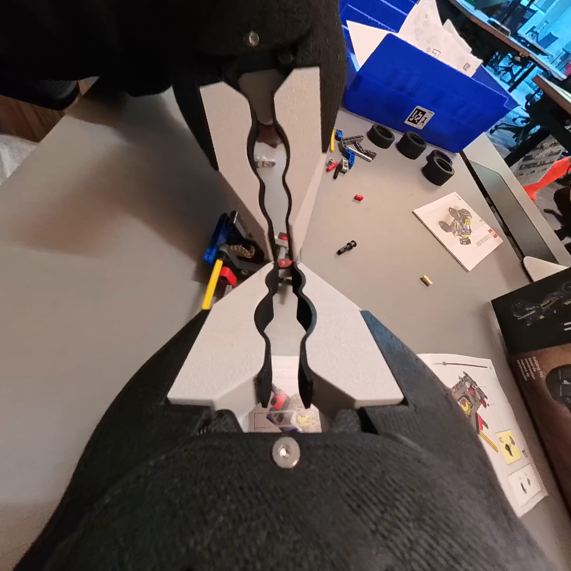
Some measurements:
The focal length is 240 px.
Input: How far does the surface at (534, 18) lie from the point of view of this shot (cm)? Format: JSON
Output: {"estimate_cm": 418.6}
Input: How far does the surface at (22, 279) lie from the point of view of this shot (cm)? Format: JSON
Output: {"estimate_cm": 14.0}
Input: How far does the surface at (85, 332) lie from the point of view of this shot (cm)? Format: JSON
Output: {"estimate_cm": 13.9}
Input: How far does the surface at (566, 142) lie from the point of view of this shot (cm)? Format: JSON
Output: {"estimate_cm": 140.7}
